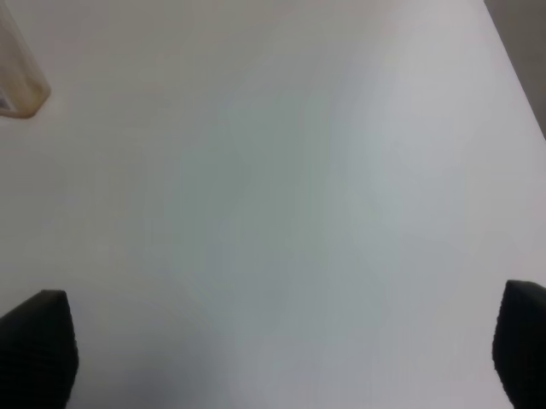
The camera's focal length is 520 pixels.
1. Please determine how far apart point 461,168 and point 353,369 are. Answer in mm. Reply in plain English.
approx 190 millimeters
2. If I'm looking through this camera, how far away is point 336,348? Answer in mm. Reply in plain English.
Approximately 334 millimeters.
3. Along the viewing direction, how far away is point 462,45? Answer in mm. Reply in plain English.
That's 499 millimeters.
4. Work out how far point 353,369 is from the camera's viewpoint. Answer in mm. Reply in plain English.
327 millimeters.
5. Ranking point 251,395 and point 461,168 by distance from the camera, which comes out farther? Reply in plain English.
My answer is point 461,168.
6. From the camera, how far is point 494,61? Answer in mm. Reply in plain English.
489 millimeters, roughly.
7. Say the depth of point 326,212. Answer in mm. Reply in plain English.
Close to 389 millimeters.
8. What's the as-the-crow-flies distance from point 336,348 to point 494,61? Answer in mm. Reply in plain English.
Straight line: 319 millimeters.
